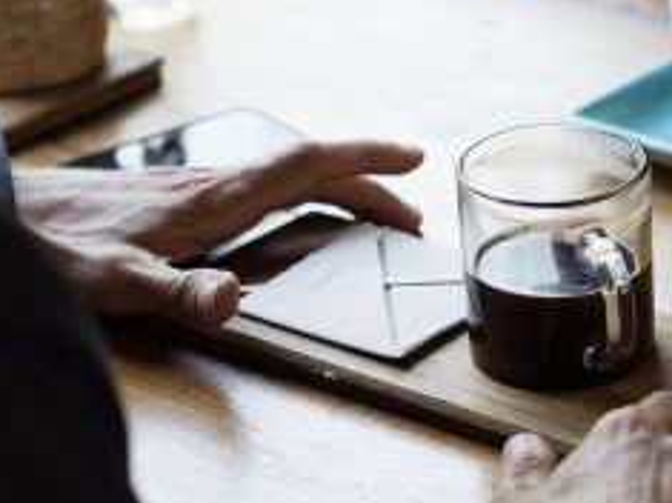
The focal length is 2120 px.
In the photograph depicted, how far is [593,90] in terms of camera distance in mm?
1482

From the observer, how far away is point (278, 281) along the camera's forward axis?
1227 mm

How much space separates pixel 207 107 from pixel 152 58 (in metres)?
0.07

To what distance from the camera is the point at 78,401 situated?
0.74 metres

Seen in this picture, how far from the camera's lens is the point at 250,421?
44.4 inches

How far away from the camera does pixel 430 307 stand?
1.18 metres

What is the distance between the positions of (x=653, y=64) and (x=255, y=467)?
21.7 inches

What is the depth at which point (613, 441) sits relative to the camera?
1.02 meters

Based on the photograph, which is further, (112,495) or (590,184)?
(590,184)

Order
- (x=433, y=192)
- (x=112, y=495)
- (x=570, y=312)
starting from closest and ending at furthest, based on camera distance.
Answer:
(x=112, y=495)
(x=570, y=312)
(x=433, y=192)

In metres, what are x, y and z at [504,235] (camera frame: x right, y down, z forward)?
(0.09, -0.01, 1.12)

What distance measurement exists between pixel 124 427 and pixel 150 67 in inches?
31.6

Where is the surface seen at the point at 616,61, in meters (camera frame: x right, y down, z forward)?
(0.20, -0.14, 1.52)

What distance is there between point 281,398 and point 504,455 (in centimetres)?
15

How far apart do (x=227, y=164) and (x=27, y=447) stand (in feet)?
2.14

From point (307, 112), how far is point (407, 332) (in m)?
0.37

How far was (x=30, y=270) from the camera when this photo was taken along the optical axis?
2.43 ft

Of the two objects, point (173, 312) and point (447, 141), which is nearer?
point (173, 312)

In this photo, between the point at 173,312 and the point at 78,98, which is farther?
the point at 78,98

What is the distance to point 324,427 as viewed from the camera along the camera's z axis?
1.12 metres

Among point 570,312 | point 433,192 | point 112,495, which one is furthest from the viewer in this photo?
point 433,192

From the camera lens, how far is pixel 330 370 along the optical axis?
114cm

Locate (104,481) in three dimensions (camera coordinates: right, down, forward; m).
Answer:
(-0.08, 0.08, 0.74)
